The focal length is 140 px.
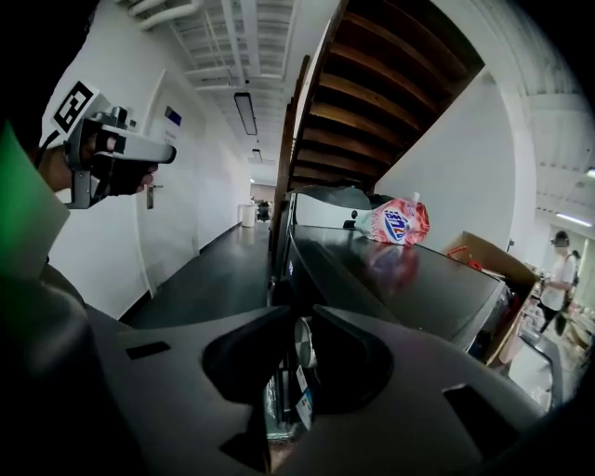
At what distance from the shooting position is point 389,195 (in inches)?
63.08

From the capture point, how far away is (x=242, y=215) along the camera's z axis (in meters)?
4.534

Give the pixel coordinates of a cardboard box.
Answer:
[484, 257]

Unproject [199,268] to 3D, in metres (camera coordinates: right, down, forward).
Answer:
(-1.327, 0.405, 1.612)

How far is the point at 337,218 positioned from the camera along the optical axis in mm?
774

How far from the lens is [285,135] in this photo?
5.283 feet

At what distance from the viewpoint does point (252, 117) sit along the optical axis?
1718 mm

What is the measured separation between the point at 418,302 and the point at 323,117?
4.810 feet

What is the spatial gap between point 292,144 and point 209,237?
213.0 centimetres

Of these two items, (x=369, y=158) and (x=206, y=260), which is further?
(x=206, y=260)

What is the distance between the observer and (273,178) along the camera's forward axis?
4.330m

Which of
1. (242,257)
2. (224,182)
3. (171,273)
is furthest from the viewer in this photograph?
(224,182)

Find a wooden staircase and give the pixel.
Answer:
(371, 84)

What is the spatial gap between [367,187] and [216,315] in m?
2.437

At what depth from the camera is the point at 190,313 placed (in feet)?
2.936

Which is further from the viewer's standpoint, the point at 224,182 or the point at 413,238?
the point at 224,182

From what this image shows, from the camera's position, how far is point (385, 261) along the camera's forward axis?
27.6cm

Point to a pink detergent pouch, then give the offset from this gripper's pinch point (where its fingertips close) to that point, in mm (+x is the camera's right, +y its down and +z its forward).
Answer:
(395, 223), offset (344, -103, 322)

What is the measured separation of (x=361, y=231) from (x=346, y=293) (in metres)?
0.429

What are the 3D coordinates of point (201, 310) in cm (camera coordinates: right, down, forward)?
(-82.7, 62.0, 96.2)
